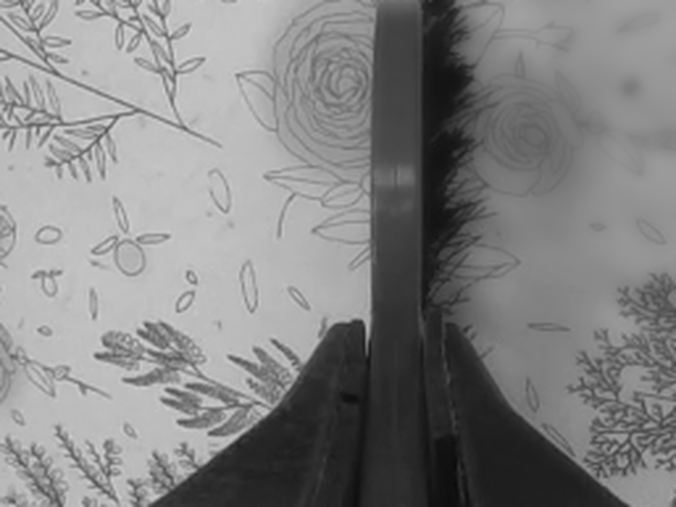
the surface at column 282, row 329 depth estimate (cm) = 26
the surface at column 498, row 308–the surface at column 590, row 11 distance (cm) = 7
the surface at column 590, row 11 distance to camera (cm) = 21
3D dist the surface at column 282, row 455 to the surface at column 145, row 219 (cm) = 18
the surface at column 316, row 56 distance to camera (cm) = 24
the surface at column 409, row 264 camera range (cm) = 14
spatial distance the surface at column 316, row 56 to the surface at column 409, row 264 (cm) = 11
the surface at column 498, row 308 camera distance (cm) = 23
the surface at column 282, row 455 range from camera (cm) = 10
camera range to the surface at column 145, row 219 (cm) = 27
